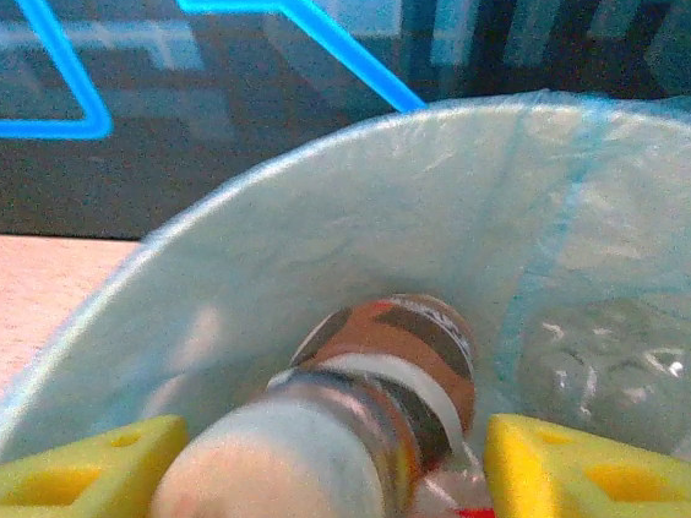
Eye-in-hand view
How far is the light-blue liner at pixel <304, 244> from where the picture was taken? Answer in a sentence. Relative to the camera, the light-blue liner at pixel <304, 244> sits at a depth of 16.0 centimeters.
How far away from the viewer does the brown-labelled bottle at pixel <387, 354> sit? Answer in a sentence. The distance from the camera to the brown-labelled bottle at pixel <387, 354> is 11.7 centimeters.
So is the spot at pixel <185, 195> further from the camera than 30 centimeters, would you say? Yes
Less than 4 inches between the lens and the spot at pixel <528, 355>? No
